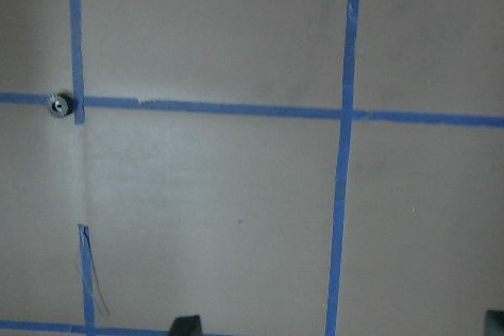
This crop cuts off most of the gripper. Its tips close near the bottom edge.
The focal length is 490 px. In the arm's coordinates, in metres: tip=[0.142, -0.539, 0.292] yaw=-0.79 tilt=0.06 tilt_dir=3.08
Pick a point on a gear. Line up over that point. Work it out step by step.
Gear: pixel (61, 106)
Going straight down, the gripper lands at: (331, 163)
Offset right in the image ≈ -0.246 m
Offset up in the image ≈ 0.059 m
Image right, in the arm's axes = (cos(yaw), sin(yaw)) = (cos(-0.79), sin(-0.79)) = (0.704, -0.710)
Image up, in the arm's axes = (-sin(yaw), cos(yaw)) = (0.710, 0.704)
Move = offset right × image right + offset up × image up = -0.246 × (0.704, -0.710) + 0.059 × (0.710, 0.704) = (-0.131, 0.216) m
New position = tip + move = (0.142, -0.539) + (-0.131, 0.216) = (0.011, -0.323) m
Length of the move = √((-0.131)² + 0.216²) = 0.253 m
Already lined up (within 0.02 m)? 0.253 ≥ 0.02, so no
